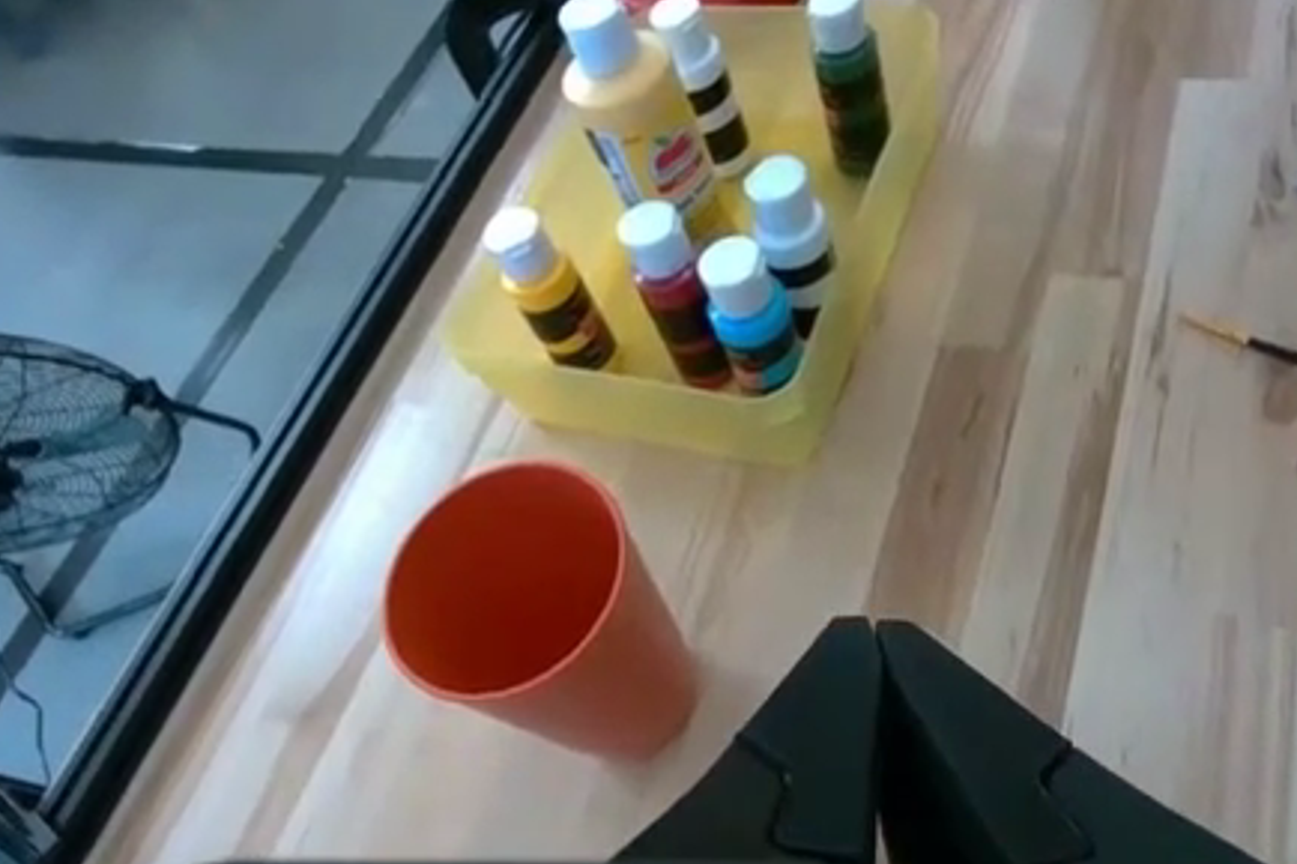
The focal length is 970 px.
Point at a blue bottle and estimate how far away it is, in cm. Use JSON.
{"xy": [751, 315], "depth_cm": 39.8}
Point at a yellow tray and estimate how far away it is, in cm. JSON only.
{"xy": [638, 405], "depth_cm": 43.9}
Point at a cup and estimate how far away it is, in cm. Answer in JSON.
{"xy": [533, 632], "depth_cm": 37.6}
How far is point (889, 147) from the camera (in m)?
0.46
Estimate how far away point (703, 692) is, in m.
0.41
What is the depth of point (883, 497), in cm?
43.5
